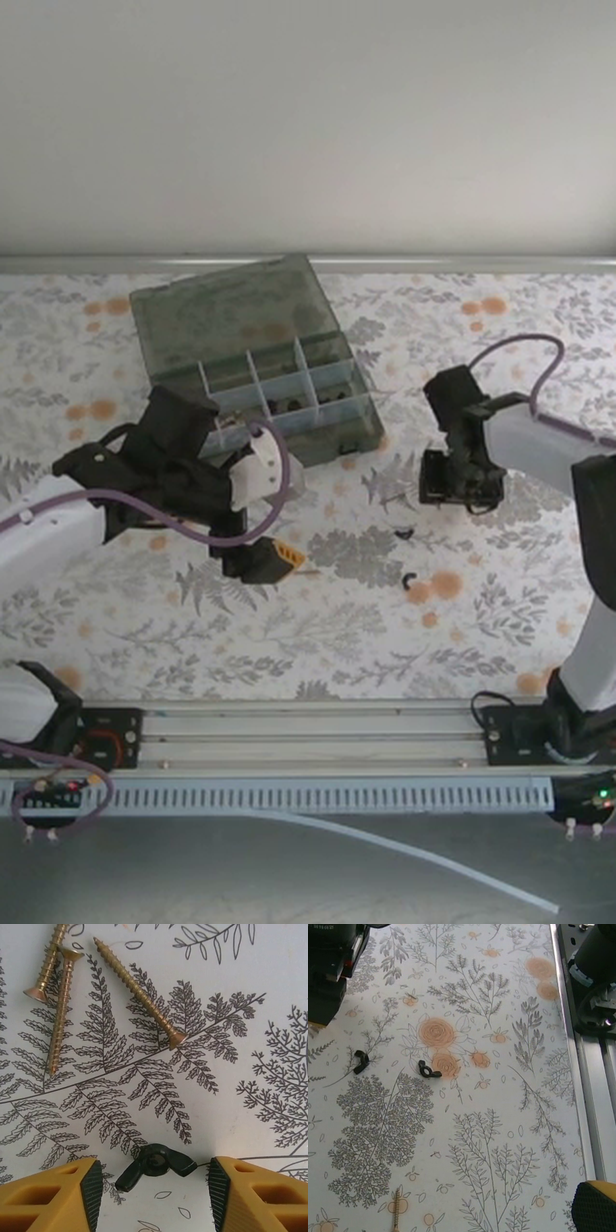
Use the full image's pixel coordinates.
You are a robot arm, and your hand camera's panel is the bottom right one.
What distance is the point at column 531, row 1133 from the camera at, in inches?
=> Approximately 12 inches.
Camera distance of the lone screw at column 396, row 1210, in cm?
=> 24 centimeters or so.
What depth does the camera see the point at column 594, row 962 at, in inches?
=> About 15 inches from the camera.
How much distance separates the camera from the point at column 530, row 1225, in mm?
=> Close to 256 millimeters.
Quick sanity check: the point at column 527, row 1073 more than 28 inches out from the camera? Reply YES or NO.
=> NO
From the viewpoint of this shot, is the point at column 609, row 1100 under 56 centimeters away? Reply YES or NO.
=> YES
